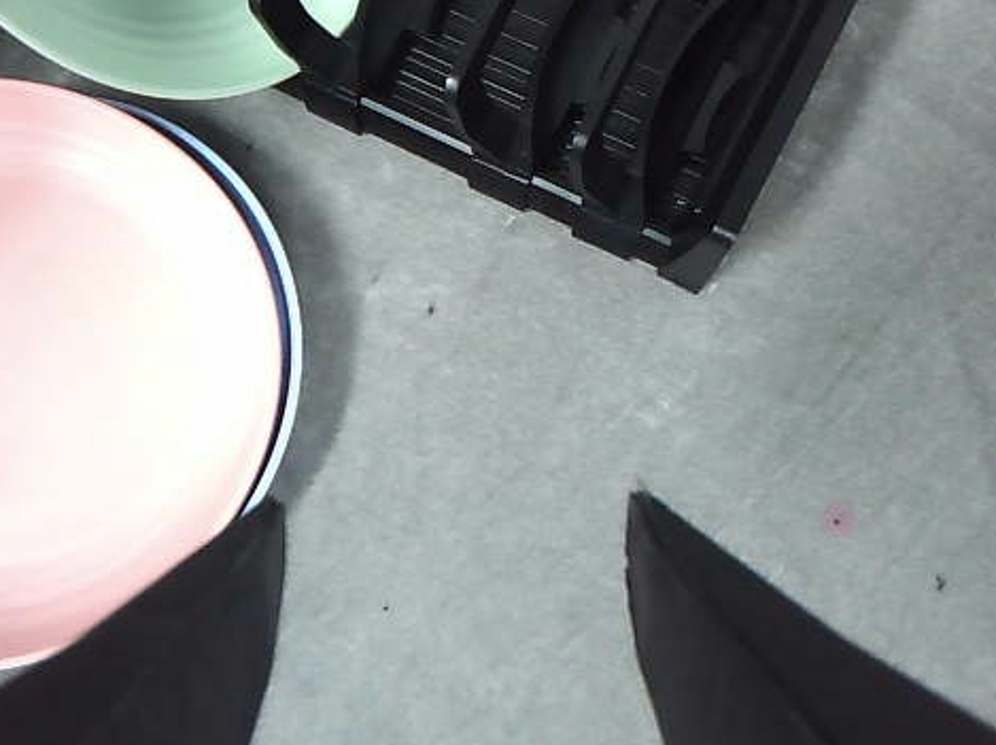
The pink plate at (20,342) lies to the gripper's left.
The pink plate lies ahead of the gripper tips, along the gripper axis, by 23.4 centimetres.
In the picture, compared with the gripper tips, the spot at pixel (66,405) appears higher.
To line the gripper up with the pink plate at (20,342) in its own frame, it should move 16.5 centimetres to the left and 7.7 centimetres down.
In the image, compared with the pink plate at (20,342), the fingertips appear lower.
